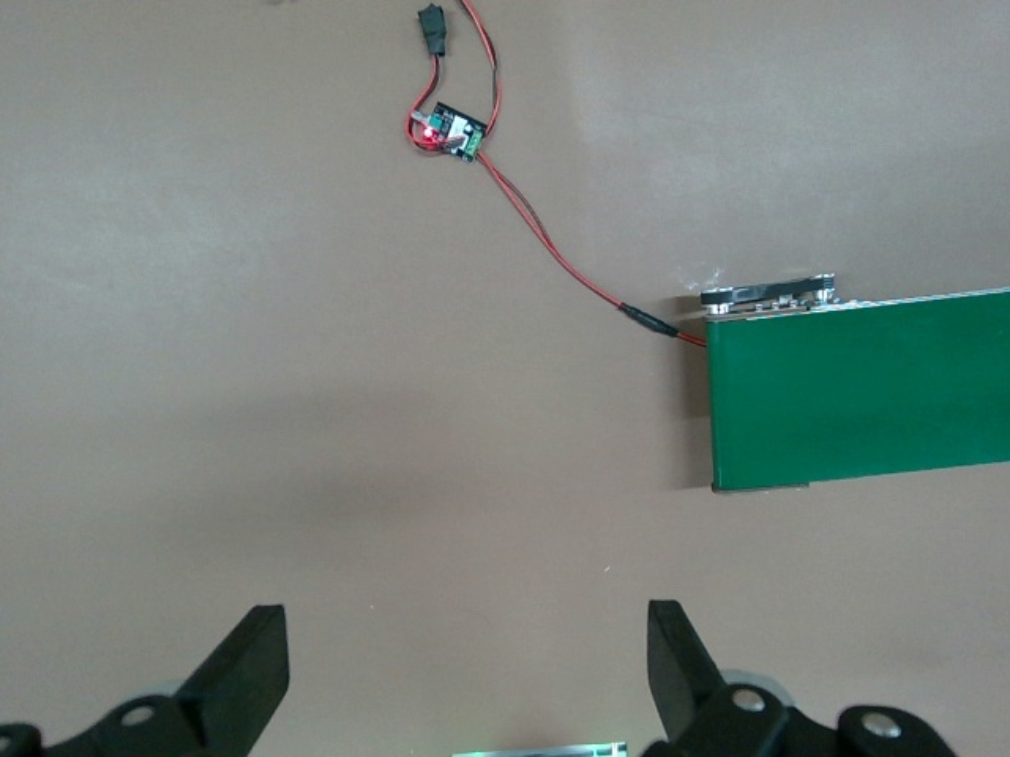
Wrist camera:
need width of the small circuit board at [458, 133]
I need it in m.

0.035 metres.

